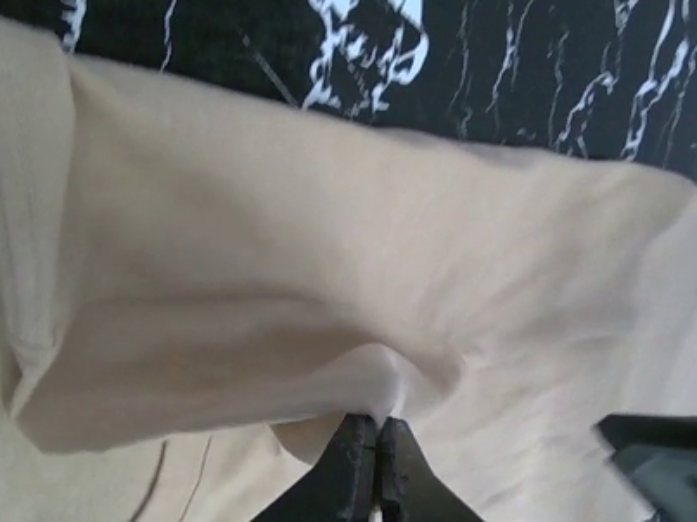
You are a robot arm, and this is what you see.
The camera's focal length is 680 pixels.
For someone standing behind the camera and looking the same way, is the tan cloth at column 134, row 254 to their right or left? left
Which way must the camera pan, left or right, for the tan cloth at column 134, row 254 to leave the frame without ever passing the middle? right
